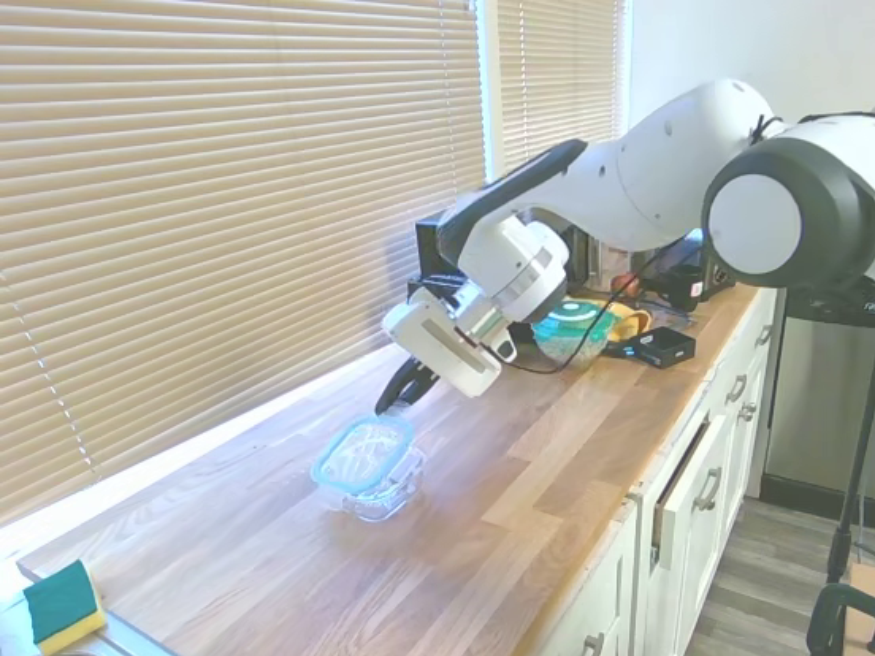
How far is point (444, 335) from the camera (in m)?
0.865
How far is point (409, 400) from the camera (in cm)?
90.2
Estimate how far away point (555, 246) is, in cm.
82.4
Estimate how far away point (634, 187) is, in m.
0.557
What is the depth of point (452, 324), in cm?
85.8
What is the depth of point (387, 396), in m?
0.895
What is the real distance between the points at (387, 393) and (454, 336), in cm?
12.8
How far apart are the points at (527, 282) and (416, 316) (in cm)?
16.4
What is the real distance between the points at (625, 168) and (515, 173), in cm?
15.4
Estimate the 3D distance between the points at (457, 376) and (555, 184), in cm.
36.7
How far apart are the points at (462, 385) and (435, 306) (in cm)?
14.4
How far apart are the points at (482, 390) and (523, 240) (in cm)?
27.1
